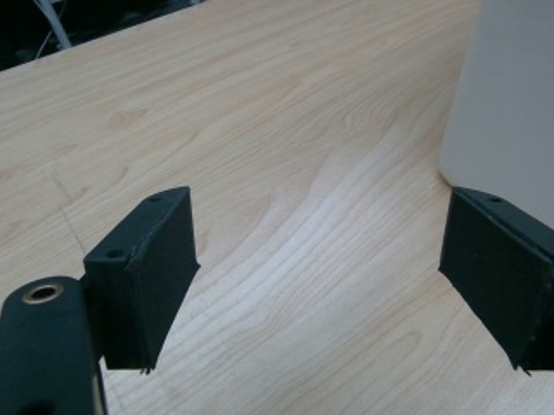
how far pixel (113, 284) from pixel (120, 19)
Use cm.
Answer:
240.7 cm
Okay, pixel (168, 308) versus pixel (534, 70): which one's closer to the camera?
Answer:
Pixel (168, 308)
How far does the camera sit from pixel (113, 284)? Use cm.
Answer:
7.1 cm
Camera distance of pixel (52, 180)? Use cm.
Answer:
29.1 cm
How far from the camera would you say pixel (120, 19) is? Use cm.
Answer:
207.6 cm
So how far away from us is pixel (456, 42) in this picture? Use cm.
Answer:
39.3 cm
